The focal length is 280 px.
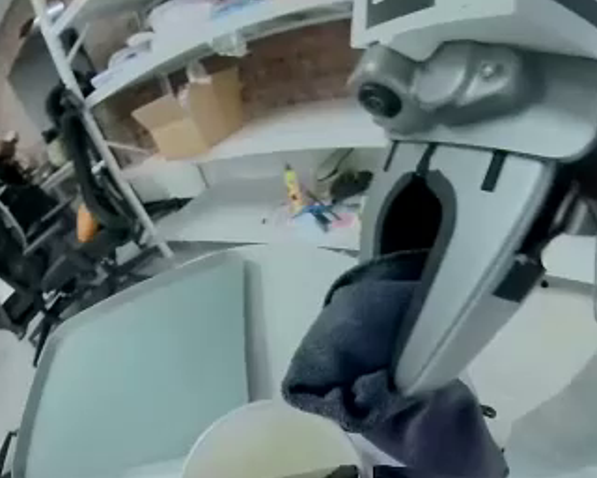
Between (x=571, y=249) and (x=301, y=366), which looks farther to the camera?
(x=571, y=249)

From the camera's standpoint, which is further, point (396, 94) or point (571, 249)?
point (571, 249)

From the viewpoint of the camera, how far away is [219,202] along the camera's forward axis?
1.878 metres

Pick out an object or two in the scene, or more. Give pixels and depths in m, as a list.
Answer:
- mug (254, 454): 0.111 m
- cloth (381, 368): 0.095 m

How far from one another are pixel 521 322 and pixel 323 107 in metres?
1.263

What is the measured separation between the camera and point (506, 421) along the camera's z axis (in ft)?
1.971

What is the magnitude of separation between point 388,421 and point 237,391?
145 mm

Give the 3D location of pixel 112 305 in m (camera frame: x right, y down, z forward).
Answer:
(-0.259, 0.075, 0.366)

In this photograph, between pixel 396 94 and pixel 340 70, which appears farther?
pixel 340 70

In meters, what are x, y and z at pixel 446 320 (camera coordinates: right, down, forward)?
(0.045, 0.023, 0.075)

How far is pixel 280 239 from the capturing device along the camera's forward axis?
130.4cm

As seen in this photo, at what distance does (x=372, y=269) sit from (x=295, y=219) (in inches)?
50.45

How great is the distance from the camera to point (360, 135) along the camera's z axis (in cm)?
88.8

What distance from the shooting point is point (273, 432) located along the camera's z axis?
0.373ft

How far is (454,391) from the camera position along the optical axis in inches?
4.29

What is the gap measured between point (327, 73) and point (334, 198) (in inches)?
25.23

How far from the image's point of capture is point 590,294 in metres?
0.819

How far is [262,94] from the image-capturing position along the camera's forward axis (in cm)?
163.3
